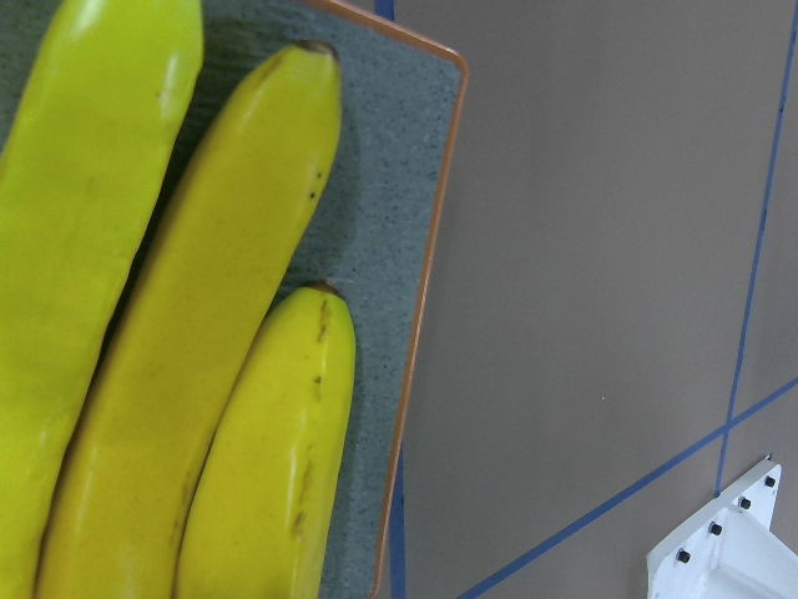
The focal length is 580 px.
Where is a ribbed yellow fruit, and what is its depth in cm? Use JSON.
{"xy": [262, 508], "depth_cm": 16.9}
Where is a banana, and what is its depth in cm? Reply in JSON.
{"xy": [240, 211], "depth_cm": 15.6}
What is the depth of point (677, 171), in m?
0.409
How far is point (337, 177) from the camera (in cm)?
19.2
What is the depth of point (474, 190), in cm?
29.8
